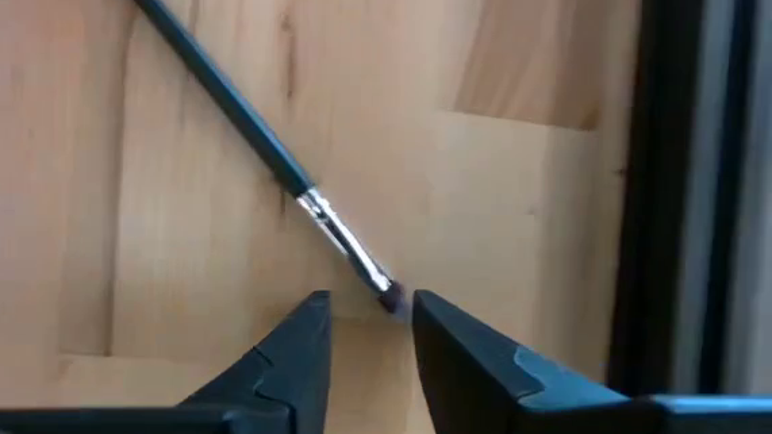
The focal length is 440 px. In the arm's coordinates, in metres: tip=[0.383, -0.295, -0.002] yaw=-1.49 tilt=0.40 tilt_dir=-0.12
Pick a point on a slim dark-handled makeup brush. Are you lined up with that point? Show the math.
Slim dark-handled makeup brush: pixel (245, 118)
Going straight down, the gripper lands at: (376, 312)
Error right in the image ~ -0.032 m
Error up in the image ~ 0.048 m
Image right, in the arm's axes = (cos(yaw), sin(yaw)) = (cos(-1.49), sin(-1.49)) = (0.081, -0.997)
Image up, in the arm's axes = (-sin(yaw), cos(yaw)) = (0.997, 0.081)
Move = error right * image right + error up * image up = -0.032 * (0.081, -0.997) + 0.048 * (0.997, 0.081) = (0.045, 0.036) m
Goal = tip + move = (0.383, -0.295) + (0.045, 0.036) = (0.428, -0.259) m
Distance to move = sqrt(0.045**2 + 0.036**2) = 0.058 m
Lined up (within 0.02 m)? 0.058 >= 0.02, so no
